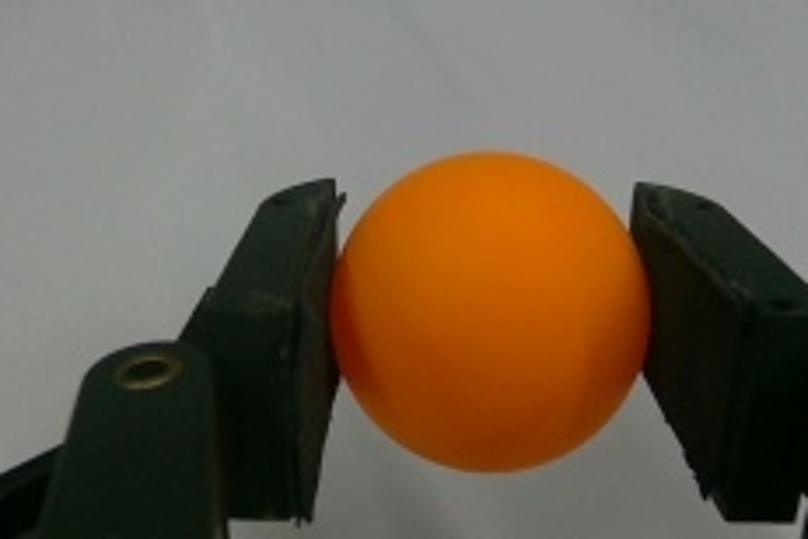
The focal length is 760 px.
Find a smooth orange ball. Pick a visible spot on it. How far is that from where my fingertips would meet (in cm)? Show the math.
Where the fingertips would meet: at (482, 243), depth ≈ 11.2 cm
Smooth orange ball: at (487, 285), depth ≈ 8.0 cm
Forward = object depth - fingertip depth = 8.0 - 11.2 = -3.2 cm
Right of the fingertips ≈ -0.2 cm
Down from the fingertips ≈ 0.3 cm
Straight-line distance = √(forward² + right² + down²) = √((-3.2)² + (-0.2)² + 0.3²) = 3.2 cm
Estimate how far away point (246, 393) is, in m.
0.072
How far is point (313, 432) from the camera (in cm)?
7.9
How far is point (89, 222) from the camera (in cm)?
16.9
